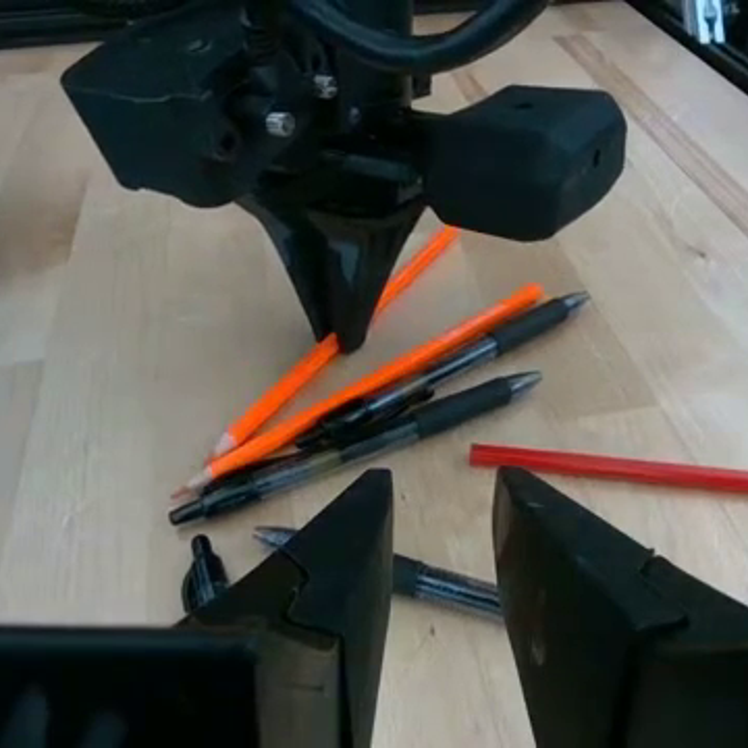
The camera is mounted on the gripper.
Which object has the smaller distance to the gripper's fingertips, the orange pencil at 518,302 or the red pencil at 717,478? red pencil
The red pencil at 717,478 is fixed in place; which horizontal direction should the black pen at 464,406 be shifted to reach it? right
